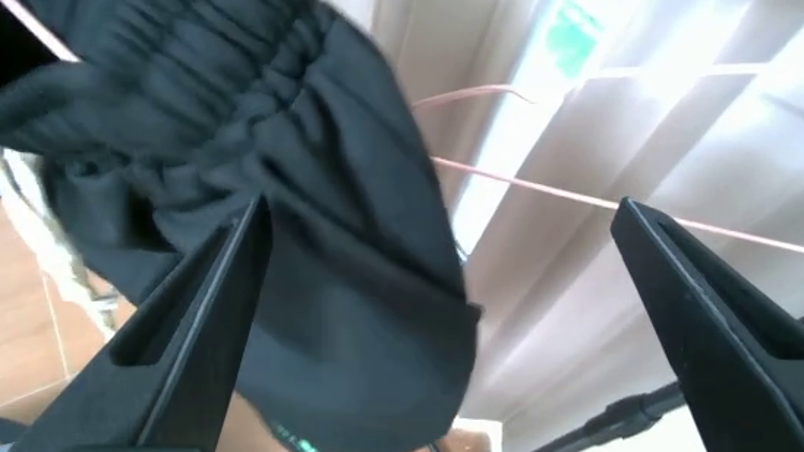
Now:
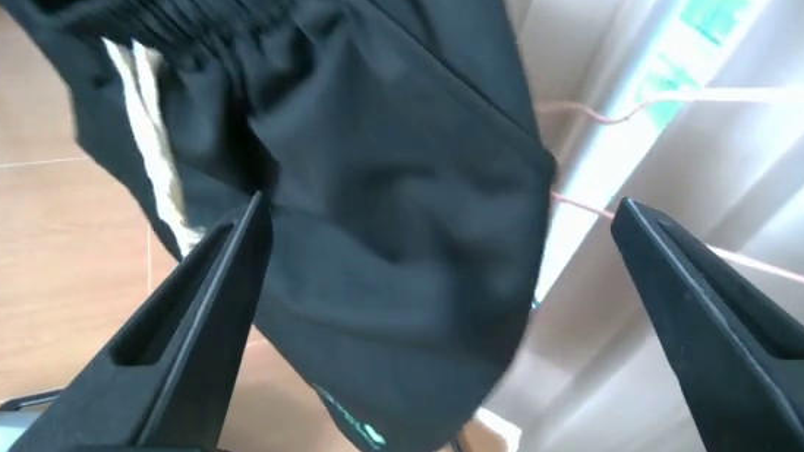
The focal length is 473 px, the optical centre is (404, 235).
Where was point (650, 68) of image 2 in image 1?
[556, 19]
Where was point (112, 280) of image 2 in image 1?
out of view
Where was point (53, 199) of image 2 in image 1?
out of view
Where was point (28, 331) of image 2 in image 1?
out of view
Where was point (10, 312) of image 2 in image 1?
out of view
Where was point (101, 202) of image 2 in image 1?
out of view
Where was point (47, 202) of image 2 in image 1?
out of view
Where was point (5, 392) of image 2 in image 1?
out of view
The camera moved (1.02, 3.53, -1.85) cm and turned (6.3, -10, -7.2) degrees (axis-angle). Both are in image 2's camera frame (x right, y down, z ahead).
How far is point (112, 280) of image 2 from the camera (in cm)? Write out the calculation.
Match in image 1: out of view, so can't triangulate
Depth ≈ 128.2 cm
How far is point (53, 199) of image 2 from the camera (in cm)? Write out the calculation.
Match in image 1: out of view, so can't triangulate
Depth ≈ 141.4 cm
